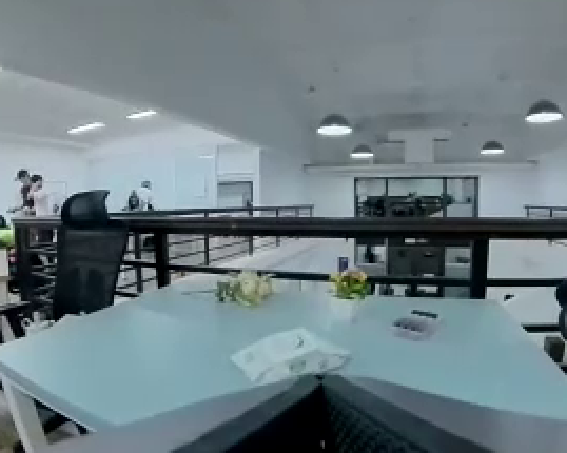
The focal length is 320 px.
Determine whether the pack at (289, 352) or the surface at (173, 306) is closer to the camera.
Pretty sure it's the pack at (289, 352).
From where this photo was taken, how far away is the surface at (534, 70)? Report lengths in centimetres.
I'd say 361.4cm.
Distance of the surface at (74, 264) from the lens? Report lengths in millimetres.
About 1427mm.
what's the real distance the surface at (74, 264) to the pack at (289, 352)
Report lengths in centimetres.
approx 133.9cm
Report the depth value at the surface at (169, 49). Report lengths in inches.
It's roughly 120.9in from the lens.
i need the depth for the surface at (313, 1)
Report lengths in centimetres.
Estimated at 309.5cm.
